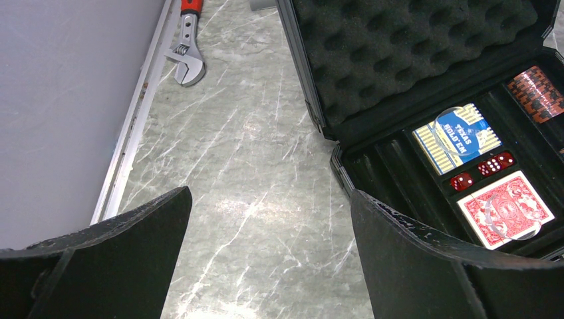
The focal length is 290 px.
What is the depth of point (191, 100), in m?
0.432
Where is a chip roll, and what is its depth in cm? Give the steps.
Position in the image: (538, 93)
Edge pixels: (520, 73), (555, 116)
Size in pixels = √((555 - 520)² + (116 - 73)²) = 55 px
Physical size ≈ 6.6 cm
Distance = focal length × physical size / size in pixels = 290 × 6.6 / 55 = 34.8 cm
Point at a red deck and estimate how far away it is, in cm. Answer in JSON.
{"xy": [507, 209], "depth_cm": 33.6}
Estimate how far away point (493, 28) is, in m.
0.348
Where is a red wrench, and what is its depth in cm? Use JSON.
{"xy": [188, 53], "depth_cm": 44.6}
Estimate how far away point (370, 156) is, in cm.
37.4
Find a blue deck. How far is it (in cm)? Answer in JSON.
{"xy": [457, 135], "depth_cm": 35.9}
